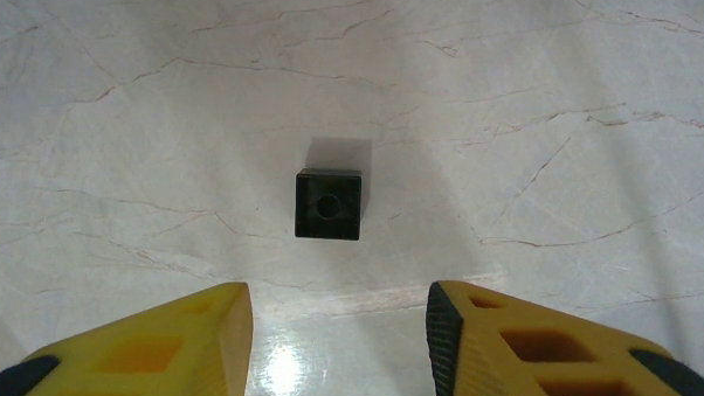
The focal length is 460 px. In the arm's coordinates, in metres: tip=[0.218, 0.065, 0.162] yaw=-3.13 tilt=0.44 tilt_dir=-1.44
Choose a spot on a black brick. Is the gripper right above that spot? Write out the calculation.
Black brick: pixel (329, 202)
Going straight down, the gripper lands at: (353, 199)
Gap right in the image ~ -0.012 m
Gap up in the image ~ -0.002 m
Image right, in the arm's axes = (cos(yaw), sin(yaw)) = (cos(-3.13), sin(-3.13)) = (-1.000, -0.012)
Image up, in the arm's axes = (-sin(yaw), cos(yaw)) = (0.012, -1.000)
Move = gap right * image right + gap up * image up = -0.012 * (-1.000, -0.012) + (-0.002) * (0.012, -1.000) = (0.012, 0.002) m
Goal = tip + move = (0.218, 0.065) + (0.012, 0.002) = (0.230, 0.067) m
Length of the move = sqrt(0.012**2 + 0.002**2) = 0.012 m
Lined up (within 0.02 m)? 0.012 < 0.02, so yes
